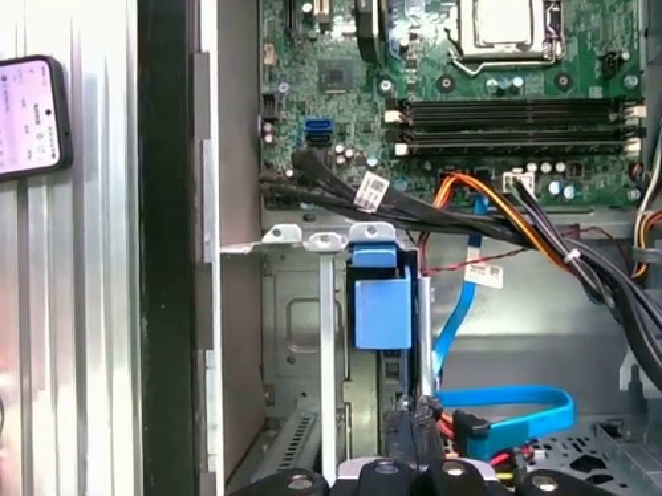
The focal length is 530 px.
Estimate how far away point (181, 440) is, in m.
0.183
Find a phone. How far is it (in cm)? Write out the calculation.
Position in the image: (11, 104)
Opposite edges: (1, 62), (14, 178)
Span in pixels = sqrt((14 - 1)**2 + (178 - 62)**2) = 117 px
Actual span ~ 7.9 cm
Depth = focal length * actual span / span in pixels = 530 * 7.9 / 117 = 35.8 cm
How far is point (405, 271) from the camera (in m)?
0.207
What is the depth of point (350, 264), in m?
0.201
